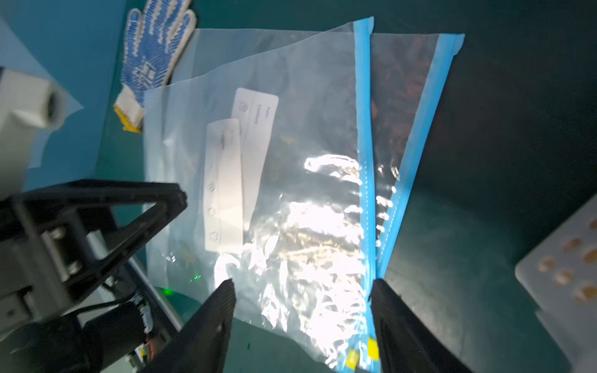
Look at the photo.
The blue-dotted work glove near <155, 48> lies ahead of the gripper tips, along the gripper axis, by 29.8 centimeters.
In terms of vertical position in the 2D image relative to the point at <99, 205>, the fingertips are further down.
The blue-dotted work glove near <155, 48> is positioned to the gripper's left.
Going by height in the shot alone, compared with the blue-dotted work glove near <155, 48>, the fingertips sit lower.
